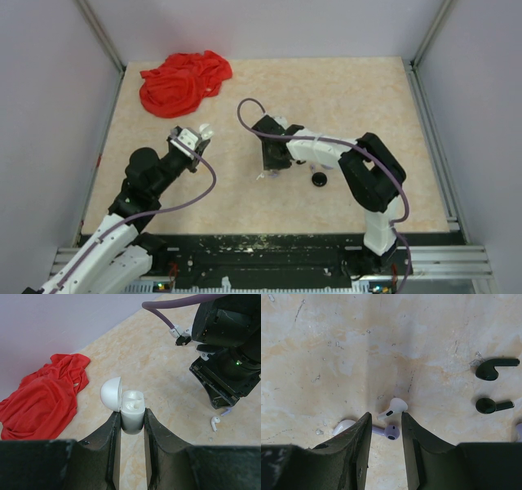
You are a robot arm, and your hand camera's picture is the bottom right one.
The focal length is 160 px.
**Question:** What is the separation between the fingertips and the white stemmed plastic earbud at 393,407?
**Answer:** 0.011 m in a straight line.

